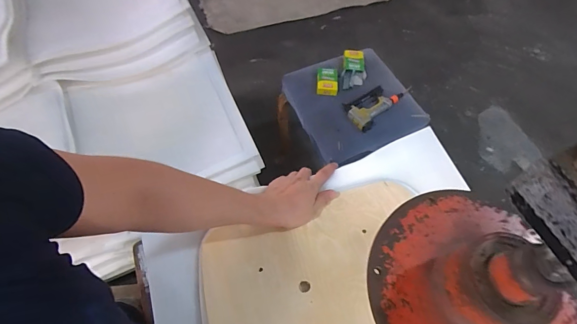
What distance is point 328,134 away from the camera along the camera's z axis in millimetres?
1278

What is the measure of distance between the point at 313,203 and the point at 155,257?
27.9 cm

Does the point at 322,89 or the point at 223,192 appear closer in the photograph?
the point at 223,192

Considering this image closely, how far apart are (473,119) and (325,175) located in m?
1.970

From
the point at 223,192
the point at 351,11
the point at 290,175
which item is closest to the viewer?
the point at 223,192

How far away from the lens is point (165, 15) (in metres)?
1.282

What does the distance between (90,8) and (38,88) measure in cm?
37.7

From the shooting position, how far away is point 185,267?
0.559m

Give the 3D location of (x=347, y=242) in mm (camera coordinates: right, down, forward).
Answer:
(102, 140, 595)

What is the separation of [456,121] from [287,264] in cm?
202.9

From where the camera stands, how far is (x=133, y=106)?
51.14 inches

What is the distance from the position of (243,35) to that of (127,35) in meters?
1.367

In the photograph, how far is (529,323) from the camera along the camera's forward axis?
0.615 feet

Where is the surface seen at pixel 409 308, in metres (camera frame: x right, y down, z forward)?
(0.080, 0.096, 0.225)

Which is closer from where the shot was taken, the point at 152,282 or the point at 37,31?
the point at 152,282

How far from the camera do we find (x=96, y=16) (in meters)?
1.313

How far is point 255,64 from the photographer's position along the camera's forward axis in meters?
2.415

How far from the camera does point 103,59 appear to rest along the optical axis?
127.1cm

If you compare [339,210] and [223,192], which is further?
[339,210]

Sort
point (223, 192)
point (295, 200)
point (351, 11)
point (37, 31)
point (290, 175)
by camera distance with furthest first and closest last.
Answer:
point (351, 11)
point (37, 31)
point (290, 175)
point (295, 200)
point (223, 192)

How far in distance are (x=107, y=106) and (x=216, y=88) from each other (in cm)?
40.2

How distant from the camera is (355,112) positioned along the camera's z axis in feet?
4.054

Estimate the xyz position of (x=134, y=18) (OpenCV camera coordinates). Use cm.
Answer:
(-58.8, -54.7, 130.8)
